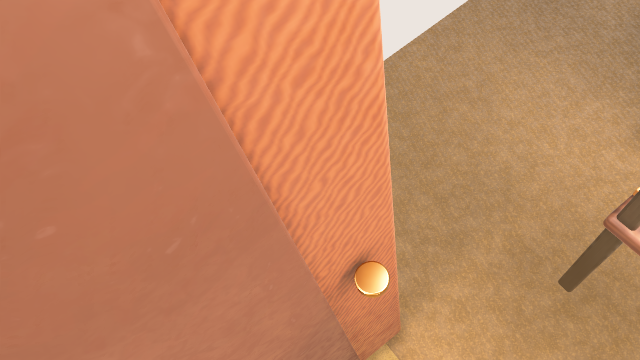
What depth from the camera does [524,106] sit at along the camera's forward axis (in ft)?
6.563

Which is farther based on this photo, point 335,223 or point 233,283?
point 335,223

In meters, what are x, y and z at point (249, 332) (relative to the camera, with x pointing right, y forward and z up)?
(-0.105, 0.770, -0.228)

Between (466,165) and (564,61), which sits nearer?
(466,165)

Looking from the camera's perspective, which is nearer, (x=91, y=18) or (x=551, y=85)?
(x=91, y=18)

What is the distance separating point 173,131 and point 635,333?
1690 millimetres

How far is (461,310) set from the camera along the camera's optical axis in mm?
1688

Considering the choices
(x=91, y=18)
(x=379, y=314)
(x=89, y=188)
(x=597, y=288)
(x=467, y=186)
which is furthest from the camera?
(x=467, y=186)

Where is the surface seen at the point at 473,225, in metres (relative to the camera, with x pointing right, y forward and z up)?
(0.540, 1.813, -0.160)

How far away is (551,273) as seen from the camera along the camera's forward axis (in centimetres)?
169.8

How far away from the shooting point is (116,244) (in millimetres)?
426

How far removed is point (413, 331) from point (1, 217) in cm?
151.6

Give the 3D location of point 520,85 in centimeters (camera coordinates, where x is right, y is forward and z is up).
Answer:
(79.6, 204.7, 37.5)

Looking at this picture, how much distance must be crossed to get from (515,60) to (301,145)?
184.1cm

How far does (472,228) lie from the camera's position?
180.9 cm

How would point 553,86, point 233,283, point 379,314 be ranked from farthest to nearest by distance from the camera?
point 553,86 > point 379,314 > point 233,283

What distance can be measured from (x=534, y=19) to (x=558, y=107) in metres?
0.454

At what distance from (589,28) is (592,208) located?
0.818m

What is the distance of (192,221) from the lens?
472 mm

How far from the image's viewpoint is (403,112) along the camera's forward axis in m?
2.072

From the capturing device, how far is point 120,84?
1.046ft

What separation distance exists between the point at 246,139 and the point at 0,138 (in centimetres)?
20.0

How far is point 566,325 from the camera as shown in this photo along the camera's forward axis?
161.9 cm
